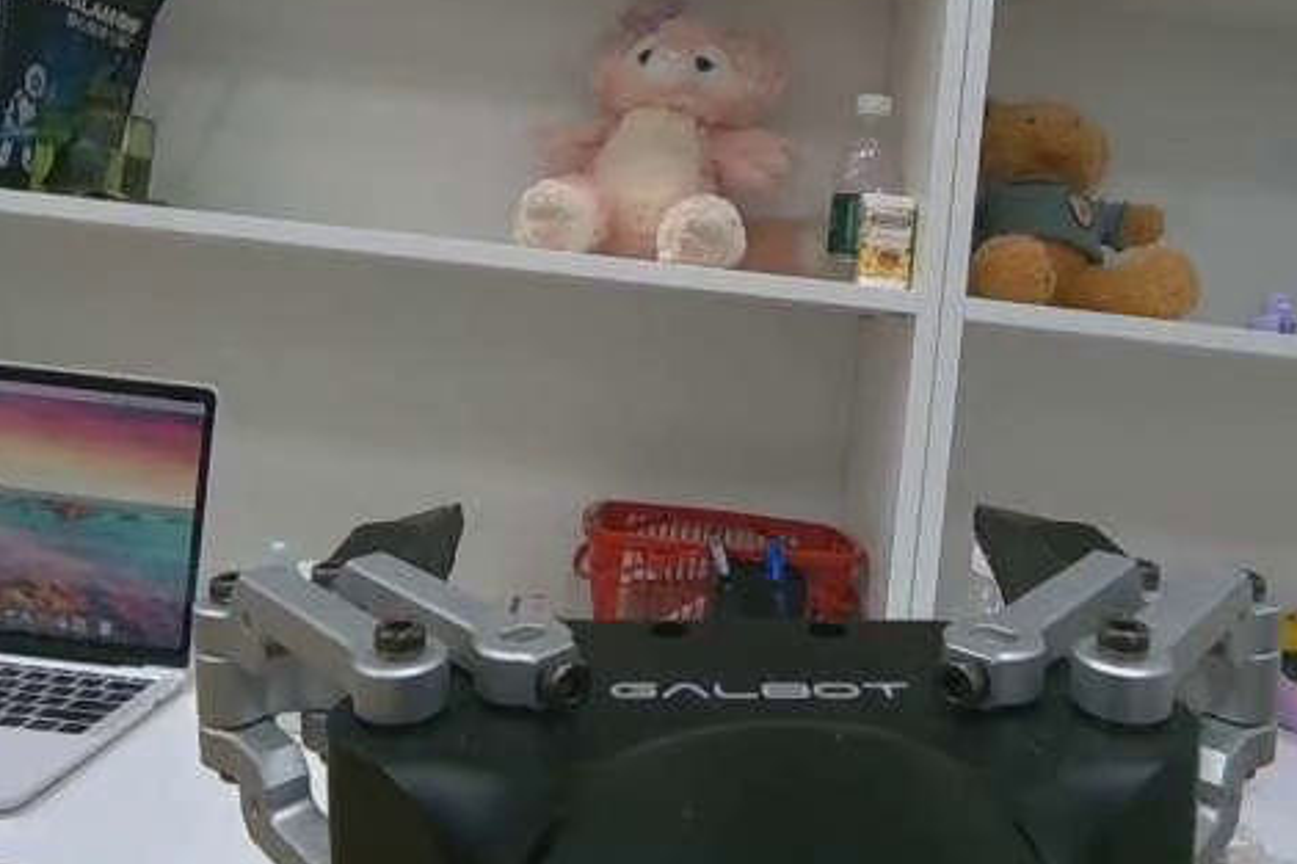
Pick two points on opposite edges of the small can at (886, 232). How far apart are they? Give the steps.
Physical span: about 7.7 cm
Endpoints: (884, 286), (888, 195)
Span in the image = sqrt((888 - 884)^2 + (286 - 195)^2) = 91 px
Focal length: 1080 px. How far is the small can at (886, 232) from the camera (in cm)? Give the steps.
Distance from the camera = focal length * physical span / span in the image = 1080 * 7.7 / 91 = 91.4 cm
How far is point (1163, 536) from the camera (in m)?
1.101
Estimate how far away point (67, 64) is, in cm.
100.9
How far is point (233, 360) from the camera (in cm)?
110.2
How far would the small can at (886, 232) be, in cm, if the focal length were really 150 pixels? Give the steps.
Distance from the camera = focal length * physical span / span in the image = 150 * 7.7 / 91 = 12.7 cm
